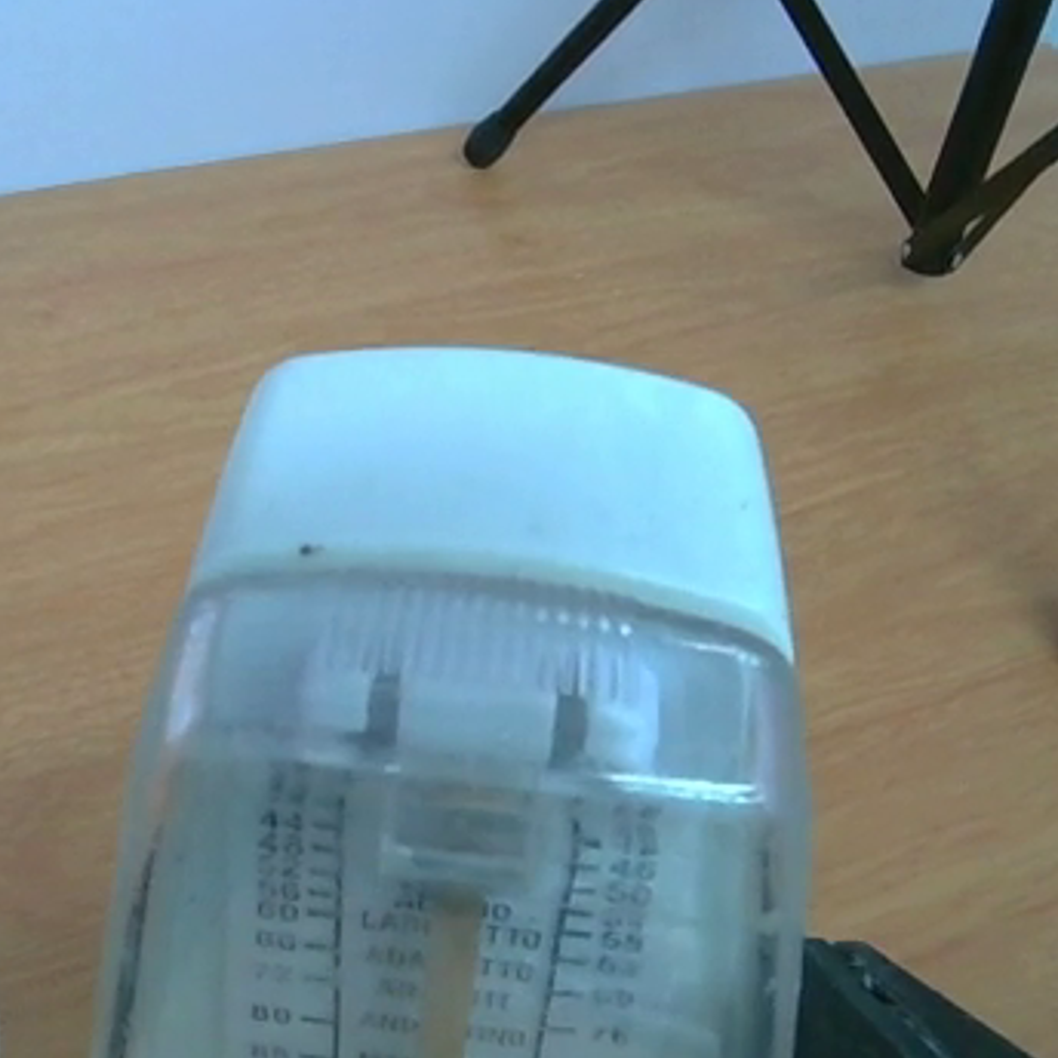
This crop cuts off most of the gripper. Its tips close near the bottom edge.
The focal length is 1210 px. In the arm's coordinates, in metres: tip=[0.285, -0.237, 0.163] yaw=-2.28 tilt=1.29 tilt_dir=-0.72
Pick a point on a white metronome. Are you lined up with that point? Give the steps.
White metronome: at (444, 1025)
Where the gripper would land if lowered straight down: (385, 1014)
Gap right in the picture ≈ 0.004 m
Gap up in the picture ≈ -0.009 m
Picture right, in the arm's axes = (cos(yaw), sin(yaw)) = (cos(-2.28), sin(-2.28)) = (-0.651, -0.759)
Picture up, in the arm's axes = (-sin(yaw), cos(yaw)) = (0.759, -0.651)
Move = gap right * picture right + gap up * picture up = 0.004 * (-0.651, -0.759) + (-0.009) * (0.759, -0.651) = (-0.009, 0.003) m
Target = tip + move = (0.285, -0.237) + (-0.009, 0.003) = (0.276, -0.234) m
Distance to move = sqrt((-0.009)^2 + 0.003^2) = 0.009 m
Lined up (within 0.02 m)? 0.009 < 0.02, so yes
